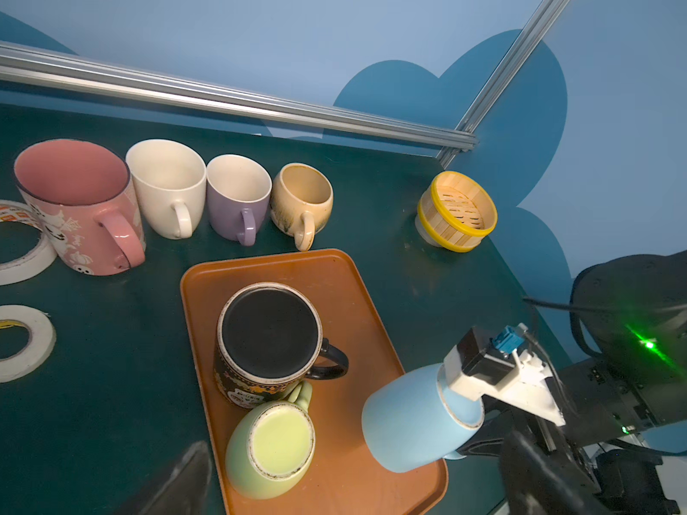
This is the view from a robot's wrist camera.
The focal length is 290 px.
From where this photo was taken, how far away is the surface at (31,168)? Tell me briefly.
That's 29.0 cm.
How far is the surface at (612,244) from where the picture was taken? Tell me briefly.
56.7 cm or so.
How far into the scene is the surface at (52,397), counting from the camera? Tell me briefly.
It's about 27.8 cm away.
